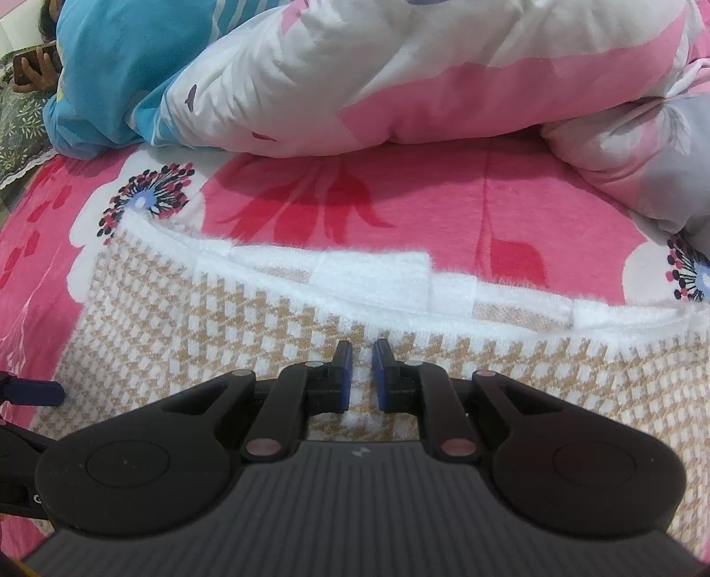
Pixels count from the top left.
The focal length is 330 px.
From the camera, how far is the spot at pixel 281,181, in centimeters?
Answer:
About 30.8 centimeters.
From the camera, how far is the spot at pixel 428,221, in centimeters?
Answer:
About 27.0 centimeters.
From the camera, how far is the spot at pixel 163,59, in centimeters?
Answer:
About 27.3 centimeters.
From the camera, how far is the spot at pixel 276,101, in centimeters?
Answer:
About 22.2 centimeters.
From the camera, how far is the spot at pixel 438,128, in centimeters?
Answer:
About 24.3 centimeters.
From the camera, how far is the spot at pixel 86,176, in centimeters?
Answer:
About 38.7 centimeters.
